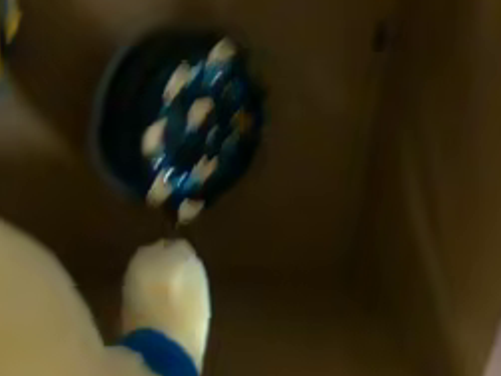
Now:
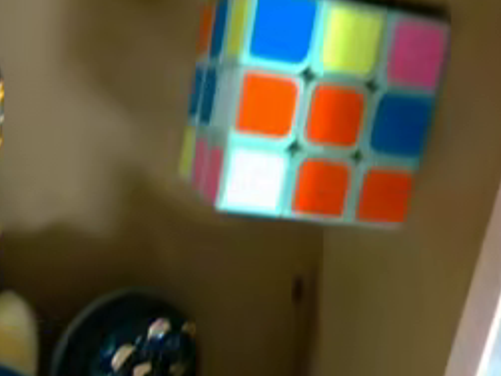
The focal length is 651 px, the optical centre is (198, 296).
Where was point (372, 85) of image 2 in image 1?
out of view
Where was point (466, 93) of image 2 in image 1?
out of view
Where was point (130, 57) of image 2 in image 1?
out of view
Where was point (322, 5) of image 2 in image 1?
out of view
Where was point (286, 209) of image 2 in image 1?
out of view
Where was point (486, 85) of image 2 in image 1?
out of view
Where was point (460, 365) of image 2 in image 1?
out of view
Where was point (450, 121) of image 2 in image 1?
out of view
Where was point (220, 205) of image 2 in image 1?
out of view
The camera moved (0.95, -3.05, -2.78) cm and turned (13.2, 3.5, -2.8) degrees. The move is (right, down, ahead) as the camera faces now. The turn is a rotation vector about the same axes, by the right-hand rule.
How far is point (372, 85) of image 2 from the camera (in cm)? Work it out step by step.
Match in image 1: out of view, so can't triangulate
Depth by eye ≈ 16.9 cm
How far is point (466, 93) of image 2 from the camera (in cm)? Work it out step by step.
Match in image 1: out of view, so can't triangulate
Depth by eye ≈ 16.1 cm
